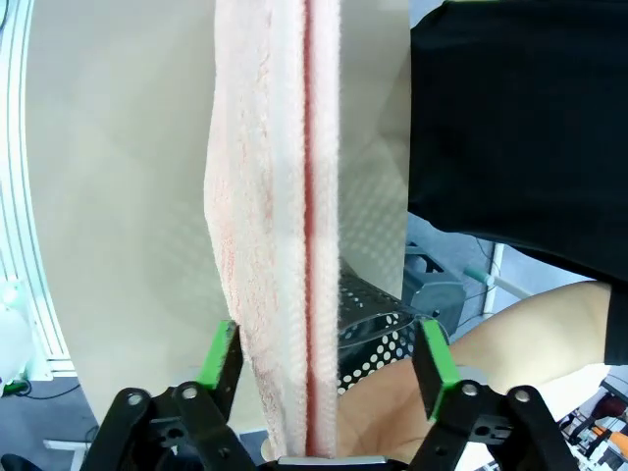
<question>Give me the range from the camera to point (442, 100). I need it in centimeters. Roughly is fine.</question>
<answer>47 cm.</answer>
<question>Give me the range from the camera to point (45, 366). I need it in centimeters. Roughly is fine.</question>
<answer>58 cm.</answer>
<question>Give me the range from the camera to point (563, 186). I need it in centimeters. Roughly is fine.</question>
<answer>33 cm.</answer>
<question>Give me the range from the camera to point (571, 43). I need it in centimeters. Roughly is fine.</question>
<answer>27 cm.</answer>
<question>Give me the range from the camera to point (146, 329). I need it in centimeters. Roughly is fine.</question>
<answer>51 cm.</answer>
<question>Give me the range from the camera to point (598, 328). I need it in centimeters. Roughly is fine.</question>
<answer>29 cm.</answer>
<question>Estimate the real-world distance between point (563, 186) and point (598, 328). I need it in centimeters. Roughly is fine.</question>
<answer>16 cm.</answer>
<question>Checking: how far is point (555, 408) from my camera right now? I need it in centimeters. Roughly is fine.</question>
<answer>102 cm.</answer>
